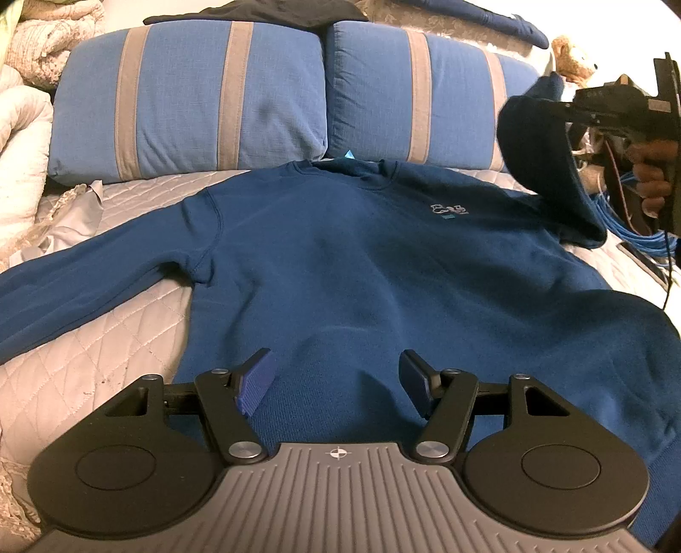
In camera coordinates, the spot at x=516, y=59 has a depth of 64 cm.
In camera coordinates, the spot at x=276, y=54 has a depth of 47 cm.
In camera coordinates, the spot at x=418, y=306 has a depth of 26 cm.
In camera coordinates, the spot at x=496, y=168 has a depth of 65 cm.
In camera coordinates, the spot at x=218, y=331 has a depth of 22 cm.
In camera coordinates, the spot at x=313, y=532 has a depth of 4 cm.
